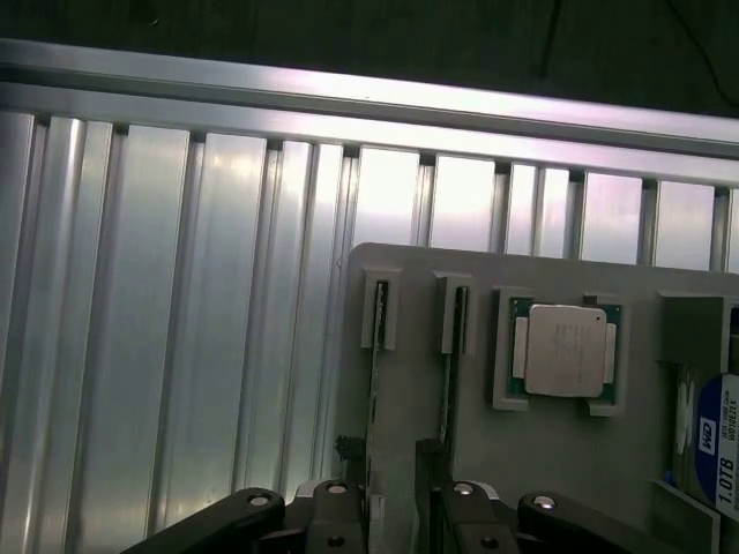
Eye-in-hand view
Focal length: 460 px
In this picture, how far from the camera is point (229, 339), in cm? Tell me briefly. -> The distance from the camera to point (229, 339) is 23.0 centimeters.
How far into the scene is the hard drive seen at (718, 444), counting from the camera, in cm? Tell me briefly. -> The hard drive seen at (718, 444) sits 19.6 centimeters from the camera.
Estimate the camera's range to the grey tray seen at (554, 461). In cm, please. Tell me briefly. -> The grey tray seen at (554, 461) lies at roughly 22.5 centimeters from the camera.
